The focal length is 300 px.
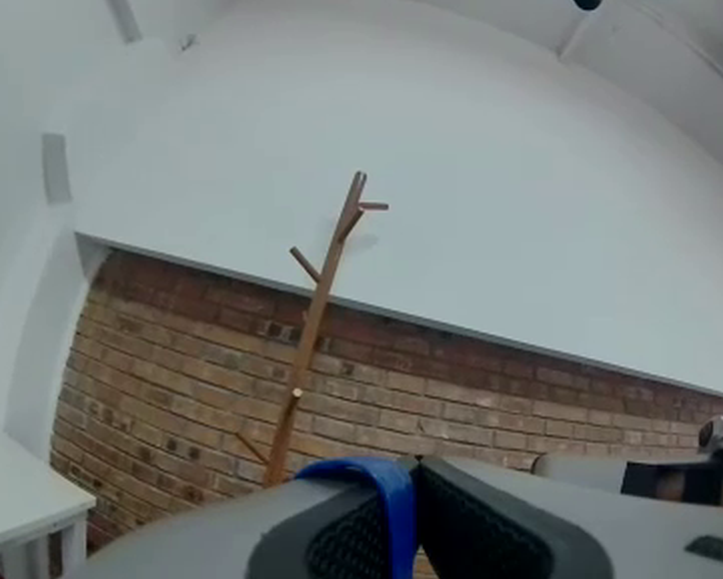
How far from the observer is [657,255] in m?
0.869

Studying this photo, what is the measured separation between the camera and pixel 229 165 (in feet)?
2.987

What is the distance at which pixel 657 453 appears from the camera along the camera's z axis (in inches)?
28.94

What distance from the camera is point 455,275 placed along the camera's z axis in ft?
2.643

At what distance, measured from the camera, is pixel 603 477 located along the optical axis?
111 millimetres

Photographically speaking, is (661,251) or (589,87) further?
(589,87)

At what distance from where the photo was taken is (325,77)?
106.3cm

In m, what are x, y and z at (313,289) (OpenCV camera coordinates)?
(-0.124, 0.000, 0.787)

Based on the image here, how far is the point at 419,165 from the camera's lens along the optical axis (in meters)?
0.930

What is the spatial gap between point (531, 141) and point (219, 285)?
1.239 m

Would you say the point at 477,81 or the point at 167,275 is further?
the point at 477,81

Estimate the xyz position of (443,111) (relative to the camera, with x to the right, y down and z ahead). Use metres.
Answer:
(0.285, -0.678, 1.024)

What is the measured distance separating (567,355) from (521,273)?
289 millimetres

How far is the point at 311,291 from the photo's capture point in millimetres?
794

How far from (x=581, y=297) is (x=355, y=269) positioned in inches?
27.94

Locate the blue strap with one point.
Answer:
[401, 521]

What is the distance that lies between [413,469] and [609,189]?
1.396m
